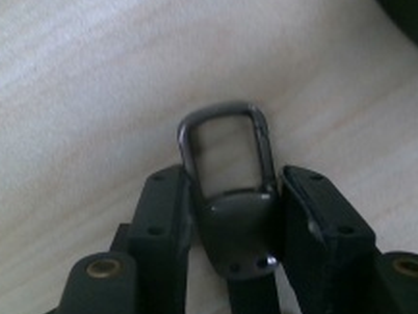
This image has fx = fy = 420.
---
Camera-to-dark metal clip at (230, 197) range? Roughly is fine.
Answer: 88 millimetres
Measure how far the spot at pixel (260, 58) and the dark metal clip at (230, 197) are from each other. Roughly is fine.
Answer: 35 millimetres
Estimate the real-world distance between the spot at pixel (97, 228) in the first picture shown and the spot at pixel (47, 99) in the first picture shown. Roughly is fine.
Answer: 35 millimetres
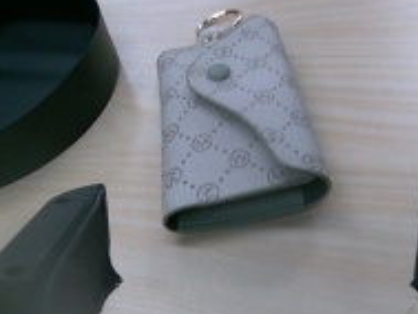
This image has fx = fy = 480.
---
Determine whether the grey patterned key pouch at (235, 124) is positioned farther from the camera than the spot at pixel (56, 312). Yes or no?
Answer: yes
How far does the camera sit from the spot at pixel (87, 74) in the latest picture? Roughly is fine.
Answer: 239 millimetres
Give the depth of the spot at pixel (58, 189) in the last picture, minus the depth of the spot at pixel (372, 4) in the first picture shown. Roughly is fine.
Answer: 126 millimetres
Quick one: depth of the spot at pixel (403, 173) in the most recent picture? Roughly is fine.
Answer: 190 millimetres
